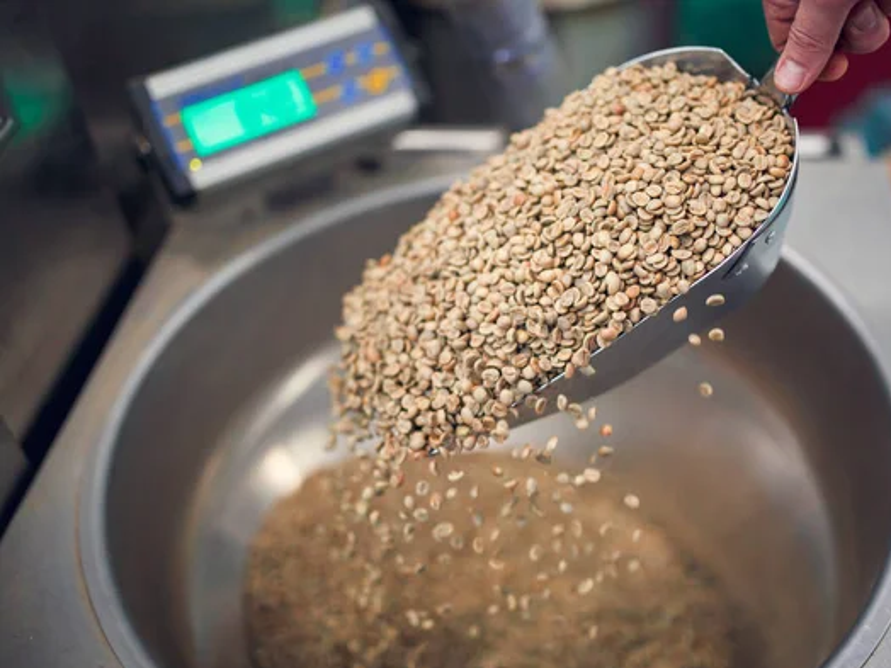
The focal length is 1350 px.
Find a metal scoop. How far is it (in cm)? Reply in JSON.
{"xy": [708, 286], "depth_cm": 80.7}
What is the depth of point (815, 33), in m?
0.79
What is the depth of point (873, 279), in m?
0.95
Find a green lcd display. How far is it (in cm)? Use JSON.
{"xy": [249, 113], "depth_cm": 96.7}
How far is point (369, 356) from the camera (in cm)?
87.2
